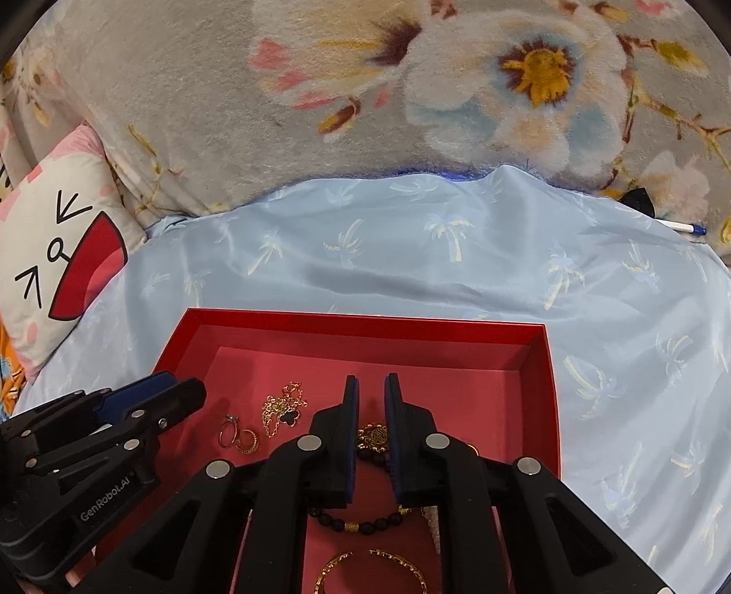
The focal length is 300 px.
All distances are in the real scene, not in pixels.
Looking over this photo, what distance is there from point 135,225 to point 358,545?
0.549m

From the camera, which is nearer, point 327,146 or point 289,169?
point 327,146

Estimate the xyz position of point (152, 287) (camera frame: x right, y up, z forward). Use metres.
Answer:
(-0.259, 0.015, 0.294)

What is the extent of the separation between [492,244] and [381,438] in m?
0.163

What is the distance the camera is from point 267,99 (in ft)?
0.806

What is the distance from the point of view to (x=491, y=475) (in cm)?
6.2

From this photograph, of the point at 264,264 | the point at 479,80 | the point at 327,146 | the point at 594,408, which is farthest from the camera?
the point at 327,146

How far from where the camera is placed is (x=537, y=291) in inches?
7.46

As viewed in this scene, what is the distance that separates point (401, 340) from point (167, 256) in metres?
0.335

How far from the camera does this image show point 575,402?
143 mm

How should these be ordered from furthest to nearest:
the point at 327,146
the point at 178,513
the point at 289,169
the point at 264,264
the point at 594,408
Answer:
the point at 289,169 > the point at 327,146 > the point at 264,264 > the point at 594,408 > the point at 178,513

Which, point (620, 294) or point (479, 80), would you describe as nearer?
point (620, 294)

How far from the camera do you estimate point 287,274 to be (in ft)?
0.847

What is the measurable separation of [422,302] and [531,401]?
0.104 metres

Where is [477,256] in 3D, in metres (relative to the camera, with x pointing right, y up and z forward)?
(0.084, 0.031, 0.212)

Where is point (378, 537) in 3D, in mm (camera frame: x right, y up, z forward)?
(6, -126, 118)

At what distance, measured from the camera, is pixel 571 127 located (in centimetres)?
19.6

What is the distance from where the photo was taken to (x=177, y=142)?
294mm

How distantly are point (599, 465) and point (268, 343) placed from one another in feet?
0.777

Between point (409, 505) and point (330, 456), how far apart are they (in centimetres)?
2.4

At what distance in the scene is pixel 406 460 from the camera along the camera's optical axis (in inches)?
2.64

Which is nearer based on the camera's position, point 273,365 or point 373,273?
point 273,365

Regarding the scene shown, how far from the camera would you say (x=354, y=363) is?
194 mm
